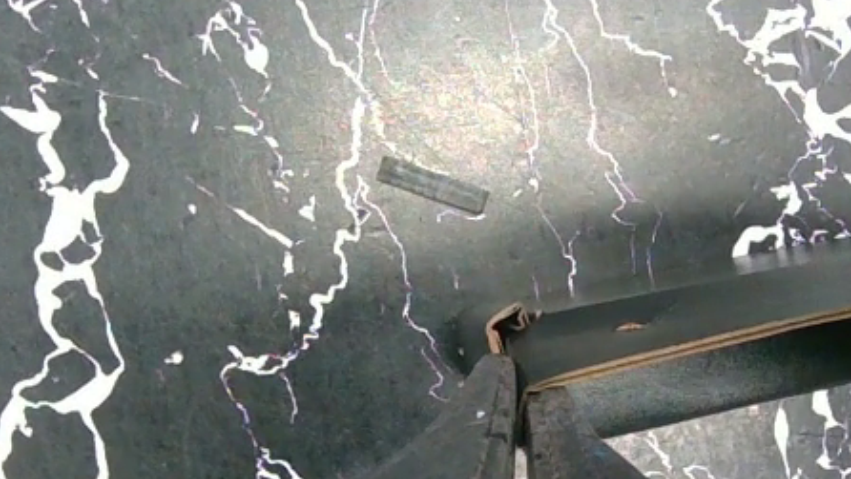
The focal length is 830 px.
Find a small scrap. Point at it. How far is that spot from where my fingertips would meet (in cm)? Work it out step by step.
Where the fingertips would meet: at (519, 383), depth ~ 14.9 cm
Small scrap: at (403, 176), depth ~ 22.3 cm
Ahead = object depth - fingertip depth = 22.3 - 14.9 = 7.4 cm
Right of the fingertips ~ -3.2 cm
Down from the fingertips ~ -4.7 cm
Distance = sqrt(ahead**2 + right**2 + down**2) = sqrt(7.4**2 + (-3.2)**2 + (-4.7)**2) = 9.3 cm
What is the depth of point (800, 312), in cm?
15.4
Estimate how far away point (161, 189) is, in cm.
21.3
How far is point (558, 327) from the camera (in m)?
0.155
